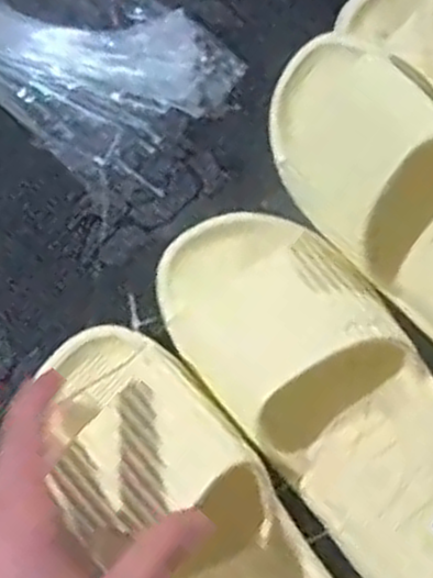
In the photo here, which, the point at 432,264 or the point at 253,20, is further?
the point at 253,20

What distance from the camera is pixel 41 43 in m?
0.562

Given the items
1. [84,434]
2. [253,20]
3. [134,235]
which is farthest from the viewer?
[253,20]

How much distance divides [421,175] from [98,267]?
20.3 cm

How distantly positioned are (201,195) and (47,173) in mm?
98

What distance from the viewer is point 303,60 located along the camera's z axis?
49.7 centimetres

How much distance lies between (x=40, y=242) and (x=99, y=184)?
0.051m

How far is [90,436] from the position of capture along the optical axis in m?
0.436

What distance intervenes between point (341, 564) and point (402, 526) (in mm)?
36

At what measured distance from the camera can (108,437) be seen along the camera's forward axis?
433 millimetres

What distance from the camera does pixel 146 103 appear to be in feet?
1.785

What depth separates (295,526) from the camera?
0.440 meters

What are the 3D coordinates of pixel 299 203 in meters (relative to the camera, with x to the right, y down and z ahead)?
(0.051, -0.052, 0.507)

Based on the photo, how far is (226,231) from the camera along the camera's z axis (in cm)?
49.1

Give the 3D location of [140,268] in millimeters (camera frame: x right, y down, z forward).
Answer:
(-46, -14, 520)

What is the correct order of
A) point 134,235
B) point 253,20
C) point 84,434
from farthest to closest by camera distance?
point 253,20, point 134,235, point 84,434

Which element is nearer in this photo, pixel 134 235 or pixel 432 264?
pixel 432 264

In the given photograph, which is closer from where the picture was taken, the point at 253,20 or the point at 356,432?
the point at 356,432

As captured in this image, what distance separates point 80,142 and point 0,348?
135 mm

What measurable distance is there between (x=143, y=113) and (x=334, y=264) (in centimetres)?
16.9

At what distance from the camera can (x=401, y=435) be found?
0.450 m

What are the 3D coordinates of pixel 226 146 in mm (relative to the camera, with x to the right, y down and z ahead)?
(7, -93, 537)

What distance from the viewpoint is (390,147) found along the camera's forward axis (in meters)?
0.469
